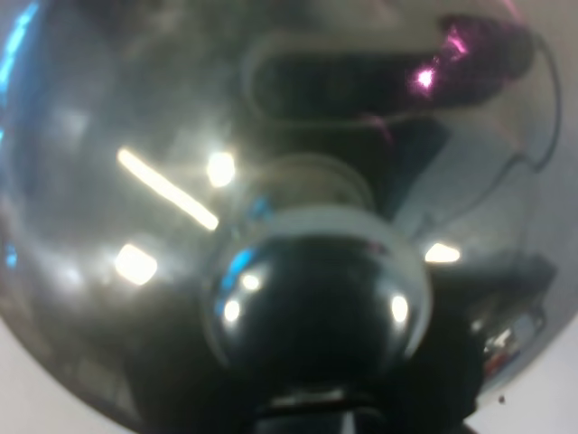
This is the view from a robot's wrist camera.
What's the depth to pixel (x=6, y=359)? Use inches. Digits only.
8.1
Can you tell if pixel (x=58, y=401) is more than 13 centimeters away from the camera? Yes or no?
yes
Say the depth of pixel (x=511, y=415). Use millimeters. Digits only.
223
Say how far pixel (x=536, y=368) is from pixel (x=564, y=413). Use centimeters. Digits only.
2.4
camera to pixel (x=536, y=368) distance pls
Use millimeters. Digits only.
220
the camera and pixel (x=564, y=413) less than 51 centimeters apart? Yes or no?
yes
